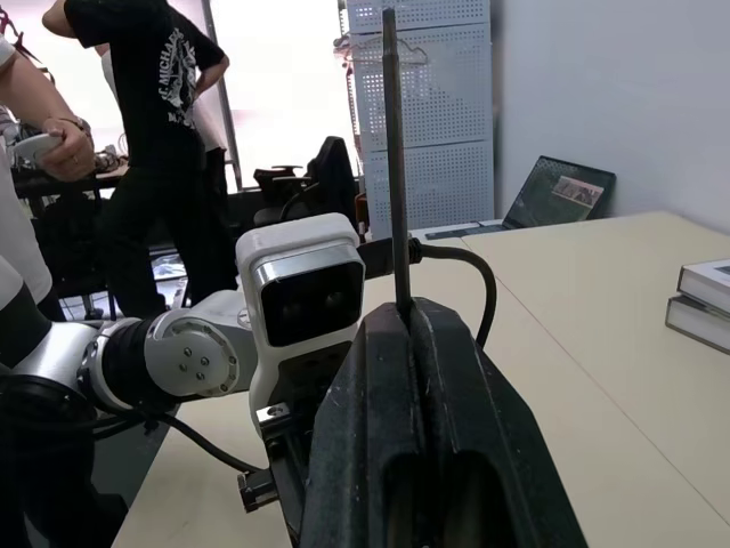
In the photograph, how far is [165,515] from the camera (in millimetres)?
310

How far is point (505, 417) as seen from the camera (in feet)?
0.21

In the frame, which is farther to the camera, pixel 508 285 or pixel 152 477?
pixel 508 285

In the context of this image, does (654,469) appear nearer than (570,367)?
Yes

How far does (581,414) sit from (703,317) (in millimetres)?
171

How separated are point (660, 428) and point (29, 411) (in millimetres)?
429

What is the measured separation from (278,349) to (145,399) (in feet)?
0.47

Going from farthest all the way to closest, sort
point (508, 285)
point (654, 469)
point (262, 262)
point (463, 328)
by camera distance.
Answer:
point (508, 285), point (654, 469), point (262, 262), point (463, 328)

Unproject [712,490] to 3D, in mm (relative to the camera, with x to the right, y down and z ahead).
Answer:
(226, 136, 285)

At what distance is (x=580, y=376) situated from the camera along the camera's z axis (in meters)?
0.40

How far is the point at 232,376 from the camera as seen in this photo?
0.817 ft

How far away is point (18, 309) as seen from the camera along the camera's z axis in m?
0.28

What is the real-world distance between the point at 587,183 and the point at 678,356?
589 mm

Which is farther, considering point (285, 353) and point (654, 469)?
point (654, 469)

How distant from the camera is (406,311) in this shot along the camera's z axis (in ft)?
0.31

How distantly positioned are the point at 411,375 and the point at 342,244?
0.10 m

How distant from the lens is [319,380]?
0.601ft

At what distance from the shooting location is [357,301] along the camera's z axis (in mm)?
176

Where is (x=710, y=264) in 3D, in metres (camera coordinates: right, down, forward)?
(0.338, -0.012, 0.428)

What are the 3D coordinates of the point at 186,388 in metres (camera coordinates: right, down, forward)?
(-0.098, 0.064, 0.254)

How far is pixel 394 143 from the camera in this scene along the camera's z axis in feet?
0.33

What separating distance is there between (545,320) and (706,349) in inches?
5.67

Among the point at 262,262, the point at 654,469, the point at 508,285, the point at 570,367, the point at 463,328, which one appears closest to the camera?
the point at 463,328
